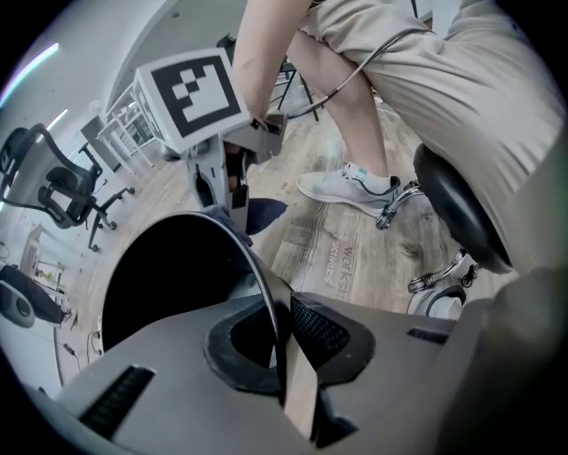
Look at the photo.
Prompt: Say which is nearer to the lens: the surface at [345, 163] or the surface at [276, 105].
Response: surface at [345, 163]

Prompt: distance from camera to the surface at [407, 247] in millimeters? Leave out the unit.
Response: 287

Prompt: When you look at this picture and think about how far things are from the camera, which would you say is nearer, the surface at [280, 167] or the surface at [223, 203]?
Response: surface at [223, 203]

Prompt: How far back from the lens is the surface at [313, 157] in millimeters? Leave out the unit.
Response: 542

